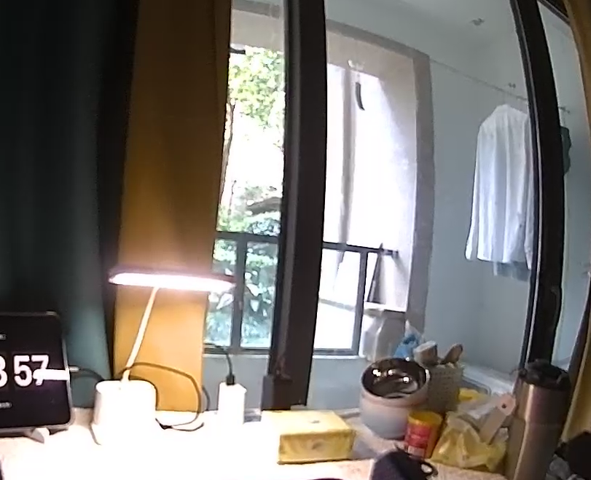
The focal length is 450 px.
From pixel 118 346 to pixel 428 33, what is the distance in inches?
108.13

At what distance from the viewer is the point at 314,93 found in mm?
894

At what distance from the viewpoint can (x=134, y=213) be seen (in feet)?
2.014

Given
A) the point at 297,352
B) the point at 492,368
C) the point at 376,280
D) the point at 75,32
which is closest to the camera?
the point at 75,32

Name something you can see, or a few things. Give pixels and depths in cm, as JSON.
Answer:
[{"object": "yellow tissue pack", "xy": [314, 435], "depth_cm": 57.9}, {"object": "lit desk lamp", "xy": [124, 412], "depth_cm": 57.7}]

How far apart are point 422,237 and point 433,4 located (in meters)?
1.559

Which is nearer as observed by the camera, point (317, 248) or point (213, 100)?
point (213, 100)

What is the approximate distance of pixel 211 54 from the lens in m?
0.643

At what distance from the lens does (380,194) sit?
2.871 meters

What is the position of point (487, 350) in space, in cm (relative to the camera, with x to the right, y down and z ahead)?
(125.0, 62.2, 259.8)

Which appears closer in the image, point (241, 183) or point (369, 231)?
point (241, 183)

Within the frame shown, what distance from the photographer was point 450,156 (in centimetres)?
262.7

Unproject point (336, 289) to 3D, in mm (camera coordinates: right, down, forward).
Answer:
(261, 305, 2830)

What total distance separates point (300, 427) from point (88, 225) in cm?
42.2

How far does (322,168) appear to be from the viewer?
89.4 cm

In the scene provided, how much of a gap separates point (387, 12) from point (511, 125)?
43.42 inches

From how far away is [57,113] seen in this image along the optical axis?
1.857ft

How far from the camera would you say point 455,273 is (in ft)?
8.687
